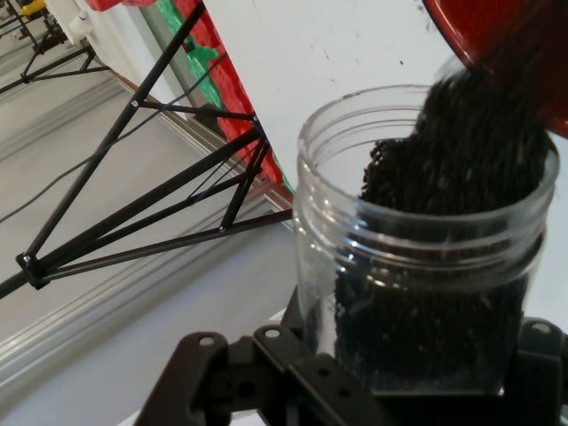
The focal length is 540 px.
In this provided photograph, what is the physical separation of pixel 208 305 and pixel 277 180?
291 millimetres

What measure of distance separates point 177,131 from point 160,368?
1080mm

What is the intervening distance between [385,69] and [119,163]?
64.70 inches

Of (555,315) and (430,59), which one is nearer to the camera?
(430,59)

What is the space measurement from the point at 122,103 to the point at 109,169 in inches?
36.40

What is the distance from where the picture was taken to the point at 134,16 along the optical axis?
3.833ft

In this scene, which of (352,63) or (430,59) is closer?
(430,59)

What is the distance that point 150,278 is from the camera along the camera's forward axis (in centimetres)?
110.6

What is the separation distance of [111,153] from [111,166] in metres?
0.109

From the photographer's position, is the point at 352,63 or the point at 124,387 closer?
the point at 352,63

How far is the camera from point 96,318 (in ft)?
3.525

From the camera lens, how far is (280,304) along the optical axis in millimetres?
966

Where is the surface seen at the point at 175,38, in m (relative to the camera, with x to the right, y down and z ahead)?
(-0.176, -0.281, 0.870)

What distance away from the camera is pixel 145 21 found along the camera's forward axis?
1.181 meters

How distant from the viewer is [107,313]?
108.2cm

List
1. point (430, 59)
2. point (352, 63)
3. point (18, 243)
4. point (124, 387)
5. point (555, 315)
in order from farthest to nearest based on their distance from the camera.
point (18, 243)
point (124, 387)
point (352, 63)
point (555, 315)
point (430, 59)

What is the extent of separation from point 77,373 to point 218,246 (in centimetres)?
36.3

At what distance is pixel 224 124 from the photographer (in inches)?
49.12

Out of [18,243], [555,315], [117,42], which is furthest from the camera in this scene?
[18,243]

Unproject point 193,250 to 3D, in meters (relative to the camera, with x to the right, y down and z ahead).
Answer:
(-0.193, 0.080, 1.134)

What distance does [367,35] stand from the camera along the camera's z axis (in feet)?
1.301

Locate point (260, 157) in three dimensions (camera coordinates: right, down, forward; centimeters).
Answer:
(-4.1, -9.5, 92.0)

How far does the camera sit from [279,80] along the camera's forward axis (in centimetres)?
60.7
